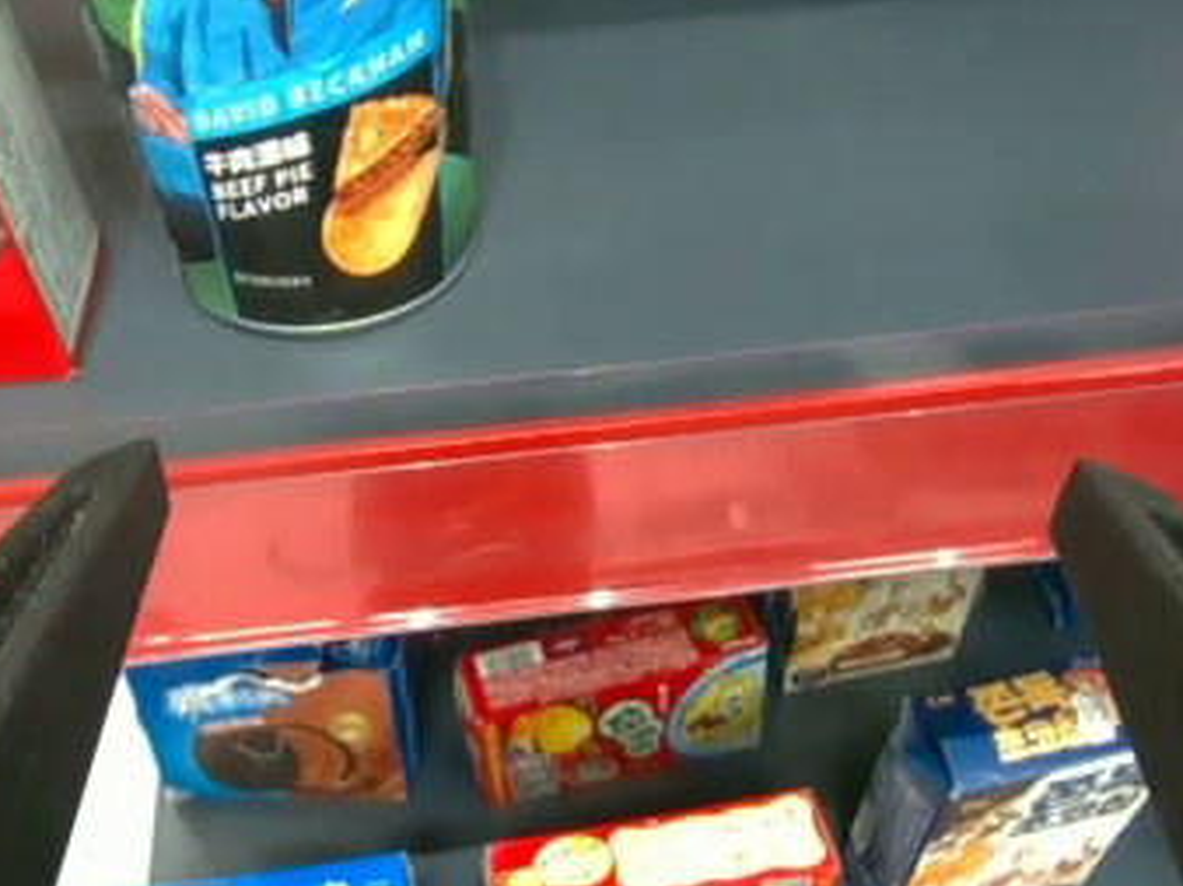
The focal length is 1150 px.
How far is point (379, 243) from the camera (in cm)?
22.2
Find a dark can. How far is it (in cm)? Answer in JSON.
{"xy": [274, 15], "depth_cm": 18.7}
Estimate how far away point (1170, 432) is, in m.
0.23
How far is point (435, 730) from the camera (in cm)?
63.9
